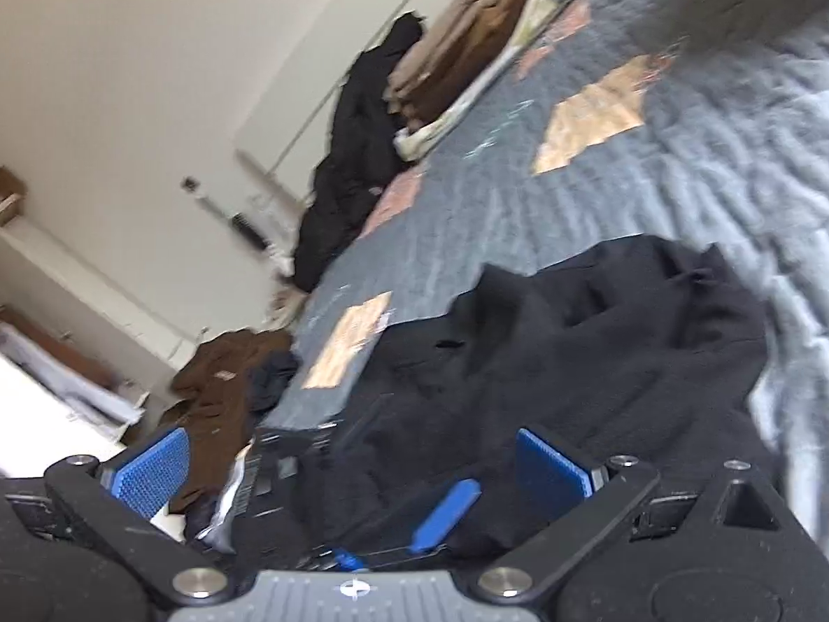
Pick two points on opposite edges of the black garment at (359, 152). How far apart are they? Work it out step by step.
Actual span ≈ 20.6 cm
Edge pixels: (330, 143), (405, 167)
Apparent span = √((405 - 330)² + (167 - 143)²) = 79 px
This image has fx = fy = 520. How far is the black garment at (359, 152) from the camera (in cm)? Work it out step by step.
Distance = focal length · actual span / apparent span = 520 · 20.6 / 79 = 135.6 cm
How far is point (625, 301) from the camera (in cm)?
27.5
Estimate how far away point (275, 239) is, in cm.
205.9
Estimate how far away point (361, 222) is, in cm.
132.0
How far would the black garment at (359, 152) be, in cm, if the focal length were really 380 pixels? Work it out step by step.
Distance = focal length · actual span / apparent span = 380 · 20.6 / 79 = 99.1 cm
